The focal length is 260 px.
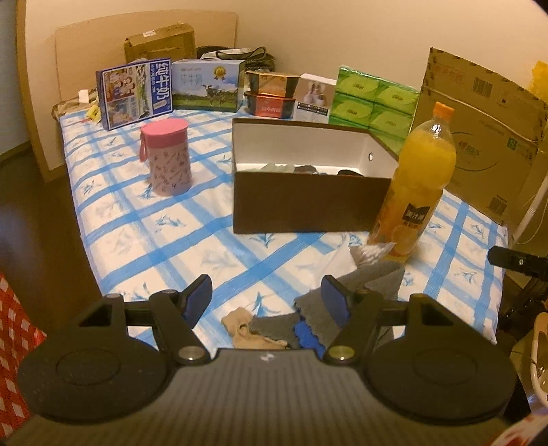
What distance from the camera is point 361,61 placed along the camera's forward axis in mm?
1130

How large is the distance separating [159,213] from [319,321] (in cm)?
33.0

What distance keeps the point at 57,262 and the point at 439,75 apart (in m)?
1.68

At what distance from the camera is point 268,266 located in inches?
14.79

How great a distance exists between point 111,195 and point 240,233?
293 mm

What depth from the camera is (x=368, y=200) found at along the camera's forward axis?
1.329ft

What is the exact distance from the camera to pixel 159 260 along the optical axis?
35.7 centimetres

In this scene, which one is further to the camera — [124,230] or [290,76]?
[290,76]

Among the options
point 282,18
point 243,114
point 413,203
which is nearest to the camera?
point 413,203

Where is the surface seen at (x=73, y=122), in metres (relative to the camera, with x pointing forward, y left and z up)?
(0.791, 0.817, 0.397)

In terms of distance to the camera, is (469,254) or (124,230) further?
(469,254)

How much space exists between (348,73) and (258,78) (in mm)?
328

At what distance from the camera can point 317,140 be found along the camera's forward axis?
586 millimetres

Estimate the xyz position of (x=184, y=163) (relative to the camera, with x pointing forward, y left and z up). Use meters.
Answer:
(0.464, 0.159, 0.103)

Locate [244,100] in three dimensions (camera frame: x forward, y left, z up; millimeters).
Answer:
(1000, 97, 495)

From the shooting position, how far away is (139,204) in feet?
1.48

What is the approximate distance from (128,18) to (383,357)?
179.8 centimetres

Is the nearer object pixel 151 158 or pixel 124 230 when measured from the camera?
pixel 124 230

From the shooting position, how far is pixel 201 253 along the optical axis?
37.9cm

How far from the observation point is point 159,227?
0.41 m

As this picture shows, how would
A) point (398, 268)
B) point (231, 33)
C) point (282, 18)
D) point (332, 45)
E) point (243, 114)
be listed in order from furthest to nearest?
point (231, 33) → point (282, 18) → point (332, 45) → point (243, 114) → point (398, 268)

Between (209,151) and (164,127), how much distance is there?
0.22 metres

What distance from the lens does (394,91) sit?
63.6cm
